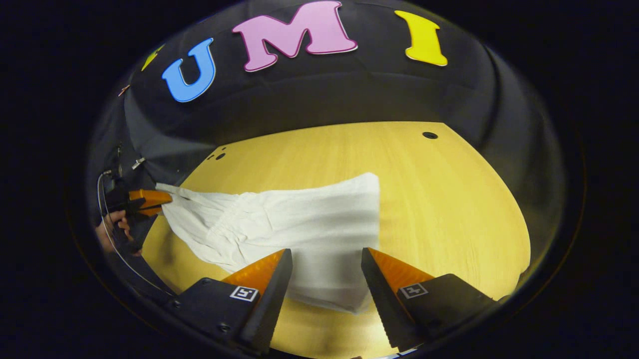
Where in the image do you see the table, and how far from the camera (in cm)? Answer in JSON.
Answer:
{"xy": [449, 199], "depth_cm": 24.0}

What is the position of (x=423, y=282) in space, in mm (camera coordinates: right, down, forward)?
(63, 70, 65)

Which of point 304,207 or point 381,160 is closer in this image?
point 304,207

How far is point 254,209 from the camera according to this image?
304 millimetres

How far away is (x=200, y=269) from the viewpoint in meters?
0.209

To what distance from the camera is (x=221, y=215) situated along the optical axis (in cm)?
30.0

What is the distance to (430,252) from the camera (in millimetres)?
182

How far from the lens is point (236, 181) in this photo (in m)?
0.456

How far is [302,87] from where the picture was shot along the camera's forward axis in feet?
1.454

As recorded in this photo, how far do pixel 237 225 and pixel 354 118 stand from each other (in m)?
0.542

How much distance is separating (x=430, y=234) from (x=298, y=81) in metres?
0.580

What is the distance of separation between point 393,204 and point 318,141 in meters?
0.355

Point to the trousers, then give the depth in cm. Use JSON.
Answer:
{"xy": [299, 229], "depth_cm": 24.7}

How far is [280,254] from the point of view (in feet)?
0.457

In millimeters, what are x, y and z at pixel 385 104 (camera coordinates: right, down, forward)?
(230, -317, 471)

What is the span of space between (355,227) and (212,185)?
51.6 centimetres

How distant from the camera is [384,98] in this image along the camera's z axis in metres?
0.448

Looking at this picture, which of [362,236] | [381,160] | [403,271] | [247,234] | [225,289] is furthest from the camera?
[381,160]

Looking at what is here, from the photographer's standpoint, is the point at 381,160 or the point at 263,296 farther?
the point at 381,160
